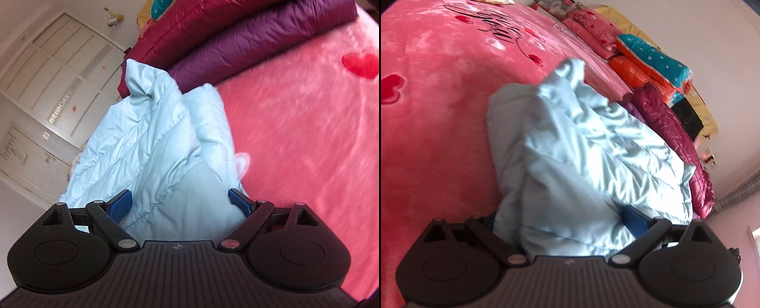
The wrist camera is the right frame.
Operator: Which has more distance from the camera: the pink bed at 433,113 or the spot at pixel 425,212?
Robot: pink bed at 433,113
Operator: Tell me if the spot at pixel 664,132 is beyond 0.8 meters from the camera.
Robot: no
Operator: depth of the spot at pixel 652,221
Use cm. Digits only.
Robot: 9.4
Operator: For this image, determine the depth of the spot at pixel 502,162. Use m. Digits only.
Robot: 0.129
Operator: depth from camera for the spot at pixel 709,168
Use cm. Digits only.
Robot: 148.3
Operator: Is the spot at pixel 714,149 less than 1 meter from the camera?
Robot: no
